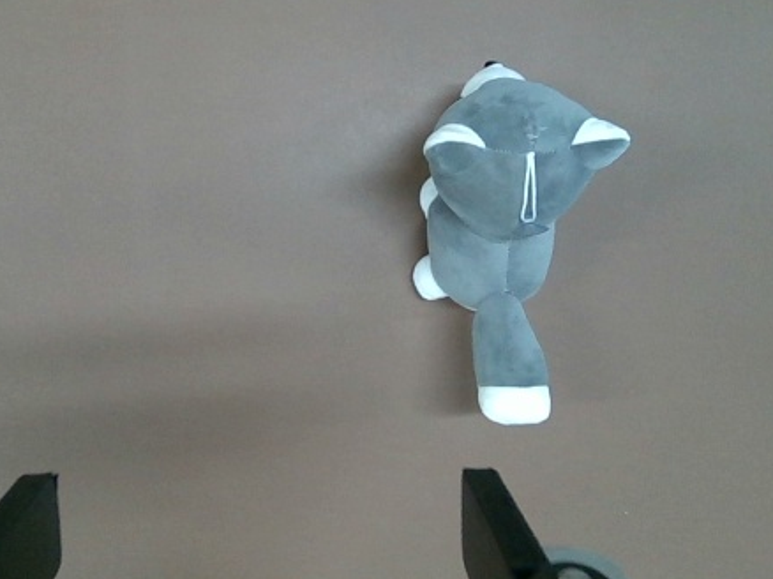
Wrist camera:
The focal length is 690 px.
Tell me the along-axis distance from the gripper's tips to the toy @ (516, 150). About 11.9 in along the axis.
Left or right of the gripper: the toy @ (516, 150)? right
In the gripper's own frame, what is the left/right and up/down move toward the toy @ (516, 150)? You'd move 6.1 in to the right and 3.1 in up.
